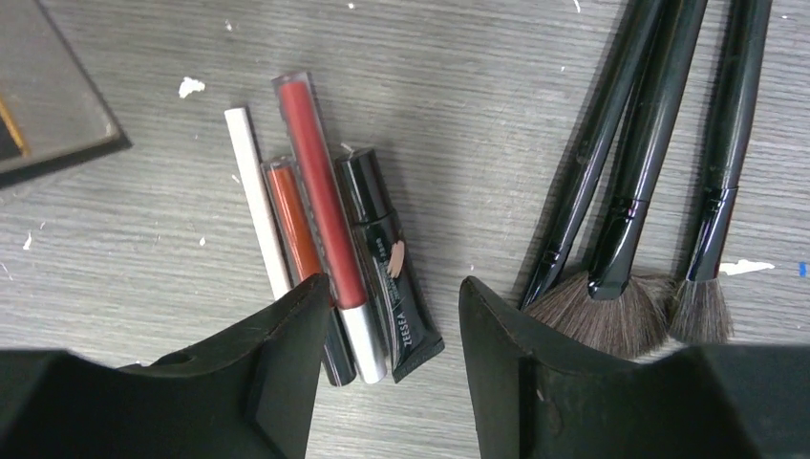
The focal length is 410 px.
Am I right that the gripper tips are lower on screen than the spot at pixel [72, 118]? yes
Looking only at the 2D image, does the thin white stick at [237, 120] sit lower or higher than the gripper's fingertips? higher
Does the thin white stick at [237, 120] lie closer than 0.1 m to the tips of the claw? yes
